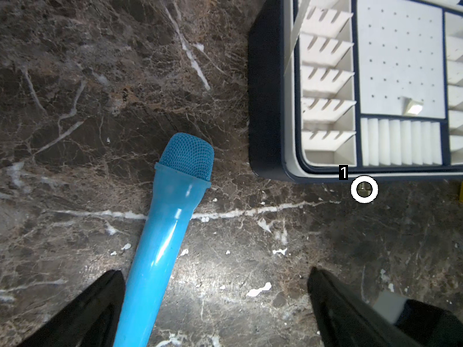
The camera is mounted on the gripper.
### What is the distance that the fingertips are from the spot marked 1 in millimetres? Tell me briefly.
Distance from the fingertips to the spot marked 1: 244 mm.

